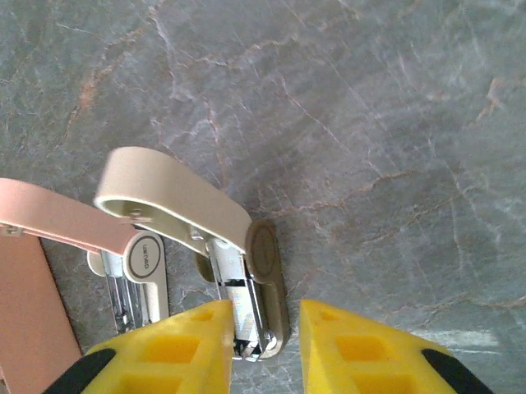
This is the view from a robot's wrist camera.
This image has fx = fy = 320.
Operator: what's the in-plane offset to the stapler at pixel (146, 189) from the tool tip's line
Tell me briefly.
Robot: Move 0.032 m left and 0.037 m up.
Operator: how far is the stapler at pixel (146, 189) in front of gripper along the direction its pointing
Tell me briefly.
Robot: 0.007 m from the fingertips.
